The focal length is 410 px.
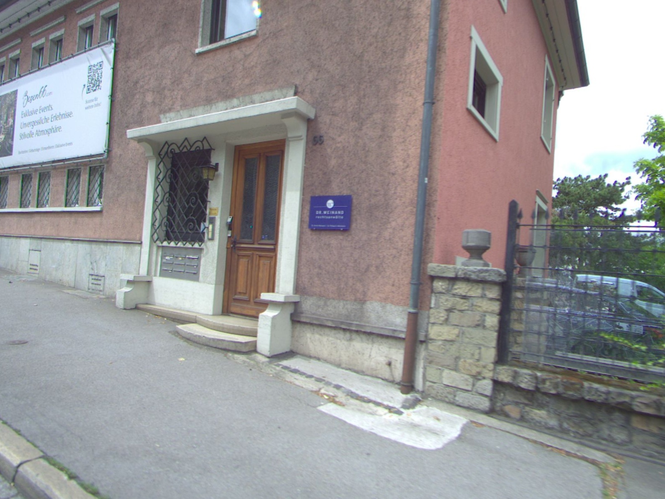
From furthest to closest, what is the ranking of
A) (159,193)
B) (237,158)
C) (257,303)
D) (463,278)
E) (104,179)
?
(104,179)
(159,193)
(237,158)
(257,303)
(463,278)

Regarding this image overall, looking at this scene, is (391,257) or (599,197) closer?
(391,257)

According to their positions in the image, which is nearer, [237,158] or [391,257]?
[391,257]

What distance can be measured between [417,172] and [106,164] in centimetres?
627

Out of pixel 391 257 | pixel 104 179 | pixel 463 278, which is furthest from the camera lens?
pixel 104 179

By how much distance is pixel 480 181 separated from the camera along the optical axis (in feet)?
18.1

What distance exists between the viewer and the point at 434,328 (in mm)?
4266

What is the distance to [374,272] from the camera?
15.5ft

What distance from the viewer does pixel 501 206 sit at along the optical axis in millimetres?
6432

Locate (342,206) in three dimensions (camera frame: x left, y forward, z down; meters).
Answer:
(-0.13, 5.01, -0.51)

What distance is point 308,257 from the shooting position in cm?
524

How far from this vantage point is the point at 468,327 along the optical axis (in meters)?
4.09

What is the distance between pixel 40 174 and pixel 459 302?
9.69 meters

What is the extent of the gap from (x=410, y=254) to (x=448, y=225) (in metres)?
0.56

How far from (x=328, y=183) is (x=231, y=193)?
1855mm

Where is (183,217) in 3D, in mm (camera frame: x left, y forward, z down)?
(2611, 7265, -538)

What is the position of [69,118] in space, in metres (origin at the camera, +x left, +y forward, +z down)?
(5.45, 8.64, -2.61)

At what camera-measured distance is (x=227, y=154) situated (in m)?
6.20

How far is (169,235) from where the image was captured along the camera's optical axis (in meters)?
6.94

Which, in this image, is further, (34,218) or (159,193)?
(34,218)

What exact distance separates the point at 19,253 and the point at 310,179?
26.6 ft

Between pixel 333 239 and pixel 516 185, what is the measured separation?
4012 mm

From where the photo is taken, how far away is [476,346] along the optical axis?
4.00 metres
